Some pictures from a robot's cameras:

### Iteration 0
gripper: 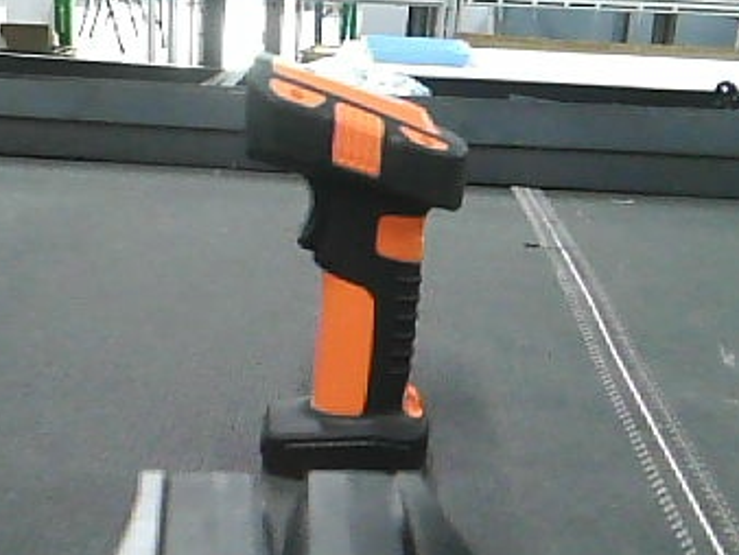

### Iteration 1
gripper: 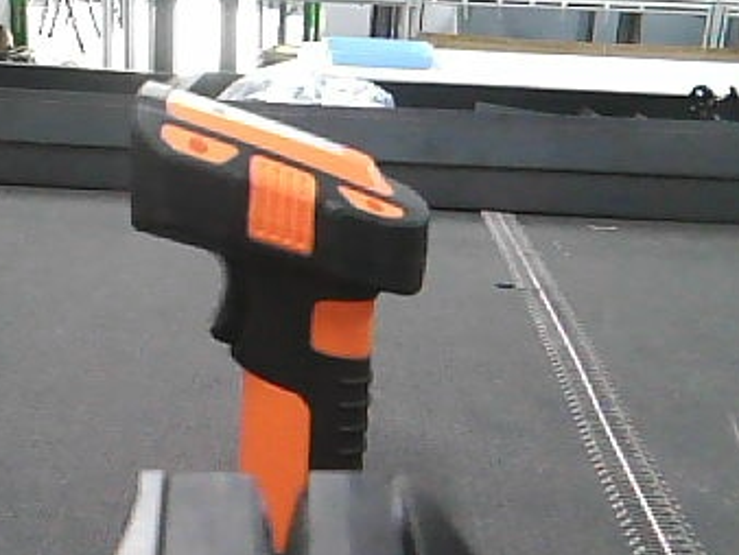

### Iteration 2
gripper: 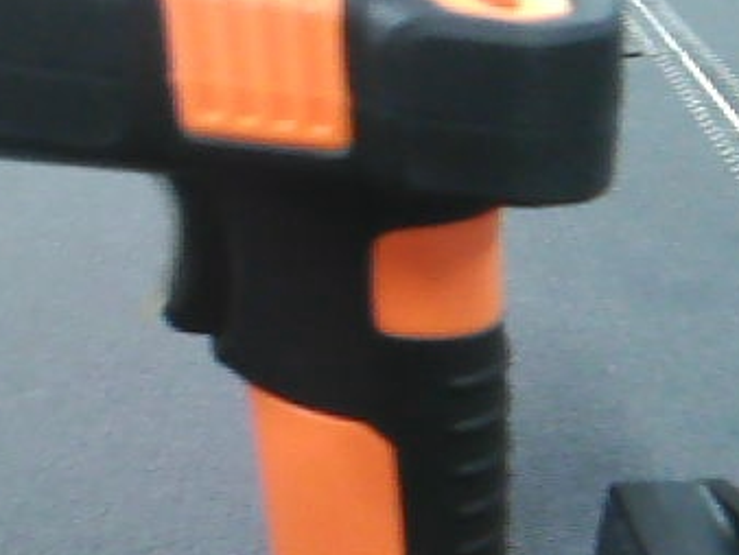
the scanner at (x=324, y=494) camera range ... 0.19m.
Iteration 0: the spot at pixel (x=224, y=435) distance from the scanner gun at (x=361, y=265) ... 0.12m.
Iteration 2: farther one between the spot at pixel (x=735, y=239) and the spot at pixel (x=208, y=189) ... The spot at pixel (x=735, y=239).
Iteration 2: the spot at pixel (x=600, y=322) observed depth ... 0.36m.
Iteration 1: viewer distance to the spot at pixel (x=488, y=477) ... 0.51m.
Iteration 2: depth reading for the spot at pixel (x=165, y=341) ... 0.36m.
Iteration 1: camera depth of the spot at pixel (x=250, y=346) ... 0.36m.
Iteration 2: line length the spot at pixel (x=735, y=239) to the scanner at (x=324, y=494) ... 0.25m.
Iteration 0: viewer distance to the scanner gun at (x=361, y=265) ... 0.47m.
